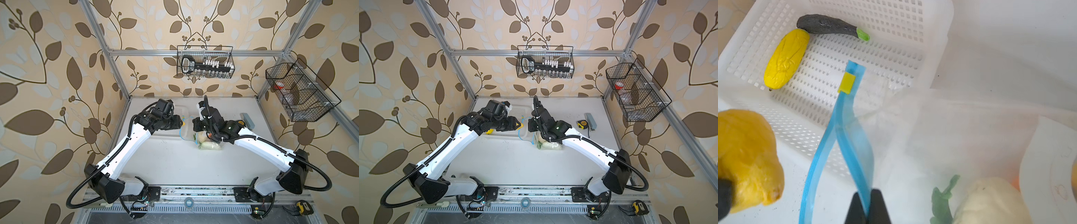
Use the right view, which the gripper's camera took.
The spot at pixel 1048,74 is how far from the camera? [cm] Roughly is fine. 35 cm
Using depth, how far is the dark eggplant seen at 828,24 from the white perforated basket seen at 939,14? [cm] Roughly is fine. 23 cm
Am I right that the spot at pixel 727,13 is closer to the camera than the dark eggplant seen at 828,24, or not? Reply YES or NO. NO
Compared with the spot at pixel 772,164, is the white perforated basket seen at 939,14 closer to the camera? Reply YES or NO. NO
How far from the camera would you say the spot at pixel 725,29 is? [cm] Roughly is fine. 54 cm
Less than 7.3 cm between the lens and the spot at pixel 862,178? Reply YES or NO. NO
